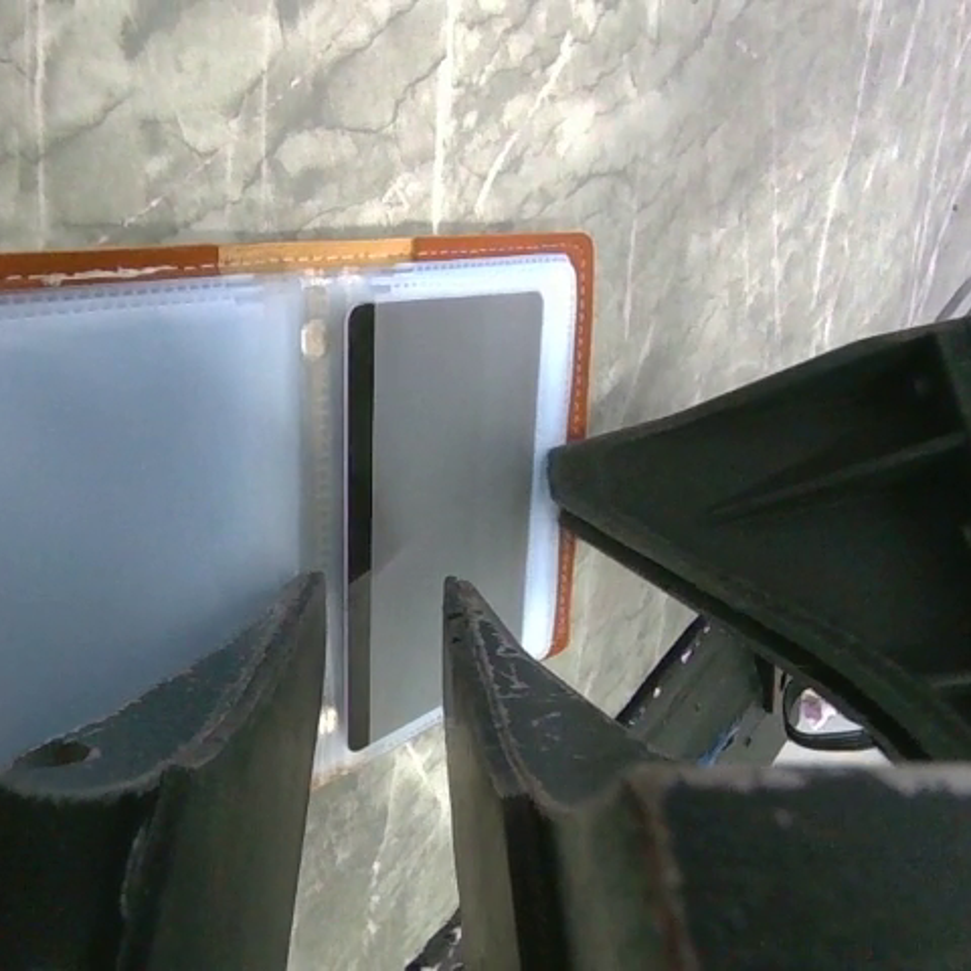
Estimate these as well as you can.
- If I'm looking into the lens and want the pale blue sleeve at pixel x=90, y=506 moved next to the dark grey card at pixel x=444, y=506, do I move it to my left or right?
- left
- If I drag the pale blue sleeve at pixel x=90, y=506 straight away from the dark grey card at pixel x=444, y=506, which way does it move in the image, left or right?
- left
